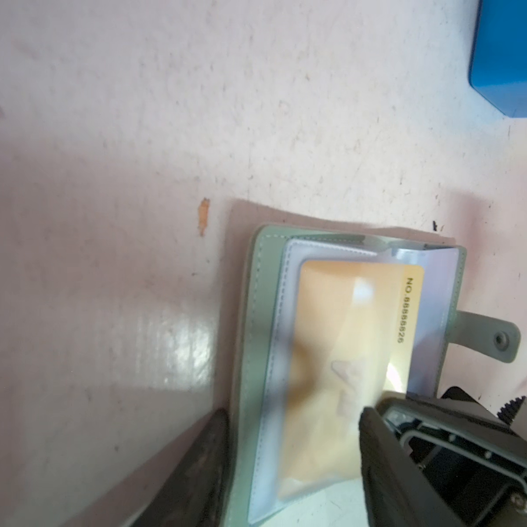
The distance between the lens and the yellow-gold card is 10.4 cm.
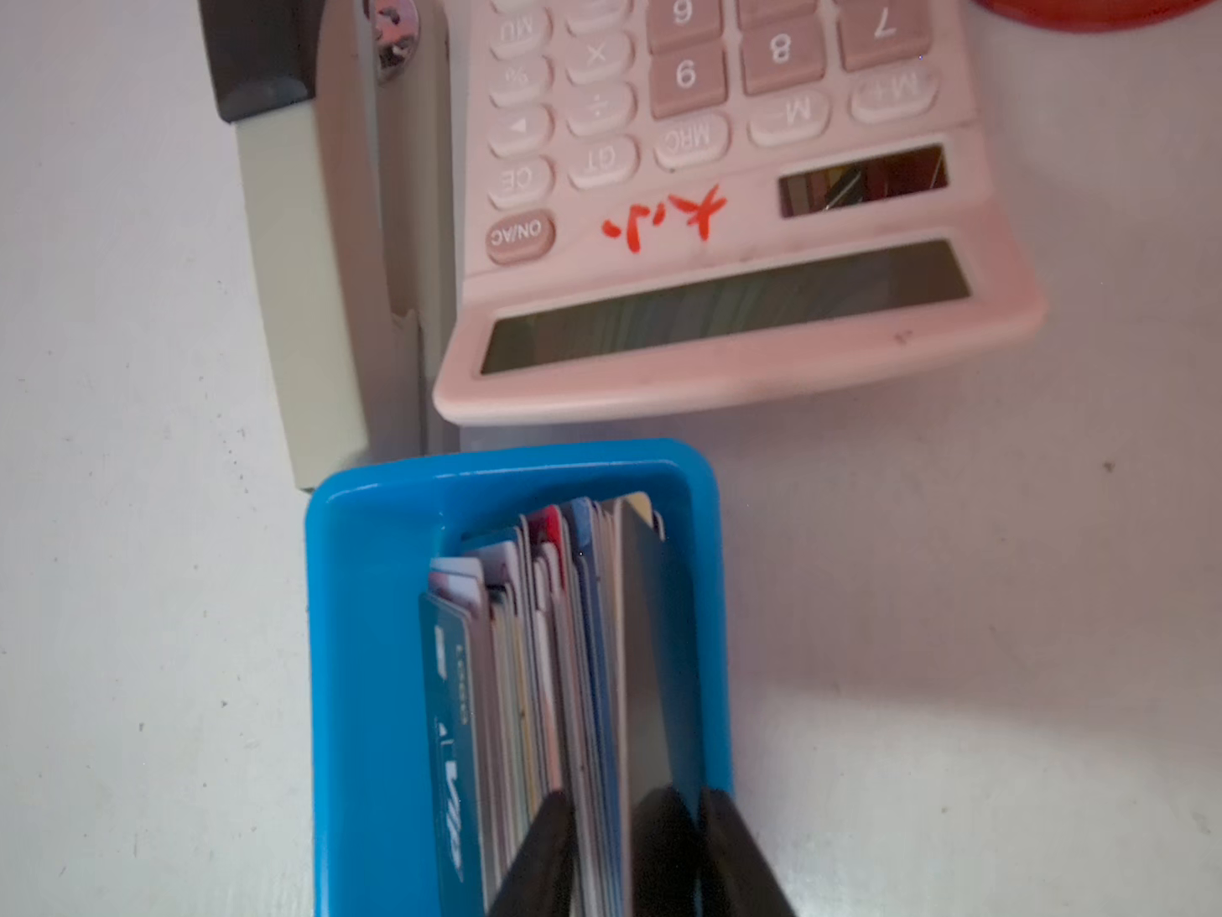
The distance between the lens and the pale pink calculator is 12.0 cm.
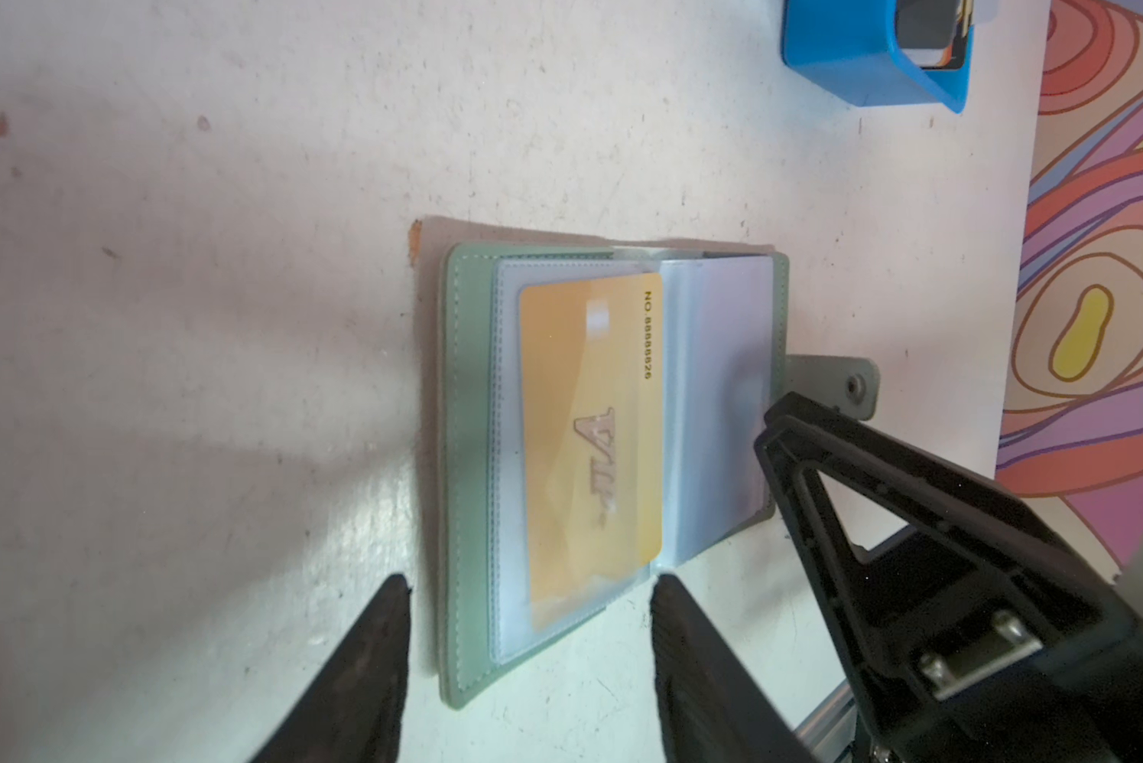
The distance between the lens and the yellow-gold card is 13.6 cm.
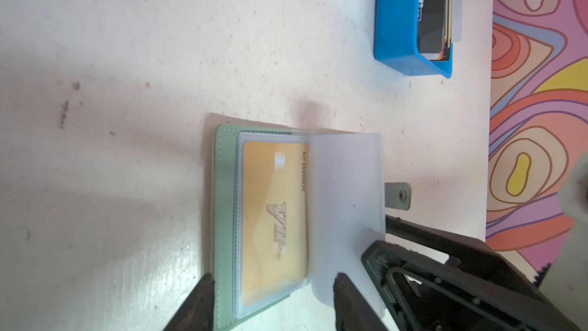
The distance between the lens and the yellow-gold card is 14.6 cm.
